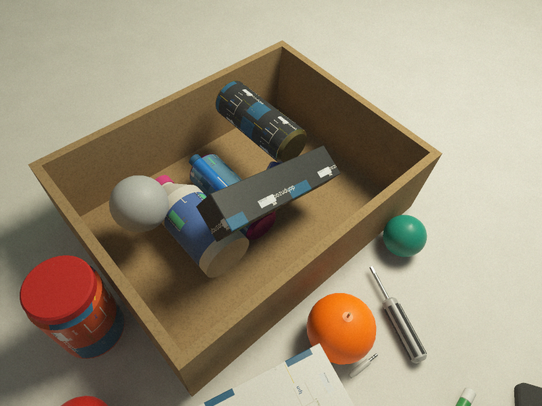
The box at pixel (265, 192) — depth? 46.3 centimeters
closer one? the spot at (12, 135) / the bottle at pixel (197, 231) The bottle at pixel (197, 231)
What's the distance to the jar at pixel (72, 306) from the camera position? 38.3 centimeters
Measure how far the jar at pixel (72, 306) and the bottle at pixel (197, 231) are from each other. 16.4 centimeters
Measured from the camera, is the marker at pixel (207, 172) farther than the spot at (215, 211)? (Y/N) Y
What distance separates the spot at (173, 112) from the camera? 57.1 centimeters
